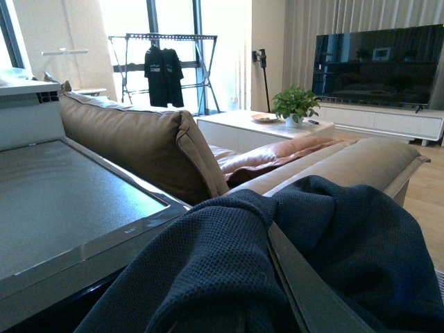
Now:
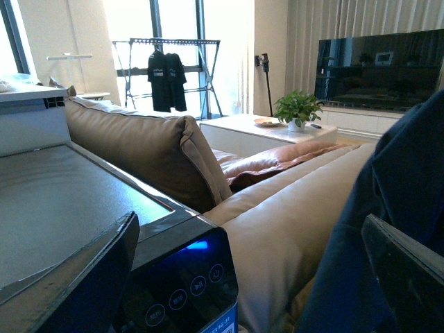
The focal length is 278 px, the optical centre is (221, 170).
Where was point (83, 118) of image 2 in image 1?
[78, 114]
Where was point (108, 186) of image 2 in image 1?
[102, 181]
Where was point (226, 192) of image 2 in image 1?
[223, 188]
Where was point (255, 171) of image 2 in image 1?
[252, 166]
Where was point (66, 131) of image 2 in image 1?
[61, 126]
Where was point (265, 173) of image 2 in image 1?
[262, 169]
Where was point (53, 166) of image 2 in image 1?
[47, 162]
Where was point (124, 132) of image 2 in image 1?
[120, 128]
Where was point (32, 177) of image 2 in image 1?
[26, 172]
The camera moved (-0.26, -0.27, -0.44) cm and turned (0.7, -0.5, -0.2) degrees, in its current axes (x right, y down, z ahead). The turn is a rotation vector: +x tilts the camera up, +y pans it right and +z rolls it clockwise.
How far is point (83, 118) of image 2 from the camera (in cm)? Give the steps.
Same point in image 1: (78, 114)
Lens distortion: small
With the camera's turn undone = (78, 114) rotated by (-0.7, 0.5, 0.2) degrees = (82, 117)
Disparity in x = 82 - 83 = -1 px, too small to triangulate
Estimated depth ≈ 93.9 cm
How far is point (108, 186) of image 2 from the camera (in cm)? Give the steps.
Same point in image 1: (102, 181)
Lens distortion: small
With the camera's turn undone = (102, 181) rotated by (-0.7, 0.5, 0.2) degrees = (105, 184)
Disparity in x = 105 - 108 = -3 px, too small to triangulate
Estimated depth ≈ 39.5 cm
